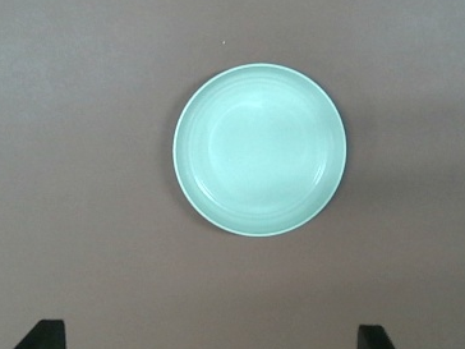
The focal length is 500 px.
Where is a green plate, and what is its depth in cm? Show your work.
Pixel: (259, 141)
Endpoints: (174, 150), (345, 150)
Size in the image = 345 - 174 = 171 px
True size ≈ 17.9 cm
Depth = focal length · true size / size in the image = 500 · 17.9 / 171 = 52.3 cm
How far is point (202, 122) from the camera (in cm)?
52.4
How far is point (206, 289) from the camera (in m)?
0.558
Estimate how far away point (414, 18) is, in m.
0.509
